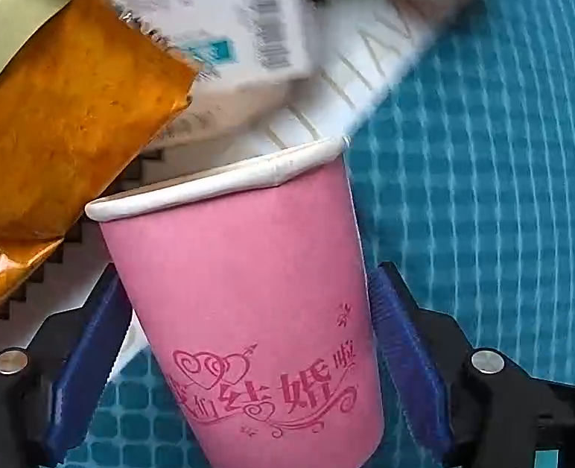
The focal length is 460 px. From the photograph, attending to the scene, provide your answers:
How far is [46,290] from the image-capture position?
13.5 cm

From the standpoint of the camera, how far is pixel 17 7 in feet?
0.264

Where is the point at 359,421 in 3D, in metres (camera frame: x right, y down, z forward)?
(0.018, 0.046, 0.103)

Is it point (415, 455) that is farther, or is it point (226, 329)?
point (415, 455)

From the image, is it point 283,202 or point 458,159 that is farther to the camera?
point 458,159

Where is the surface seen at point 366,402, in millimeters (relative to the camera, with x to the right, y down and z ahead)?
(19, 41, 105)

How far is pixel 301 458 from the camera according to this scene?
0.098 metres

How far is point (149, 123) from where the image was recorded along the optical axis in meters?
0.106

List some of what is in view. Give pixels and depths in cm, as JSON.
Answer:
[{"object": "pink paper cup", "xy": [258, 318], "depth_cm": 8.8}, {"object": "teal cloth", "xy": [519, 214], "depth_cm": 17.4}]

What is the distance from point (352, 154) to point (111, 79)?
8.8cm

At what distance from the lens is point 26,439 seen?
61 mm

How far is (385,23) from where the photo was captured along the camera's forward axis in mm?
164

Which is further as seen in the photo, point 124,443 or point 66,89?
point 124,443

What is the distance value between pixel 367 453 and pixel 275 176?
7.6cm

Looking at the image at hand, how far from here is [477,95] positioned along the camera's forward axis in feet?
0.565

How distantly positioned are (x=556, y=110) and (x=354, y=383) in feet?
0.537

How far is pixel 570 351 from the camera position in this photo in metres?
0.180

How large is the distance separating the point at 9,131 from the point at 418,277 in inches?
5.49
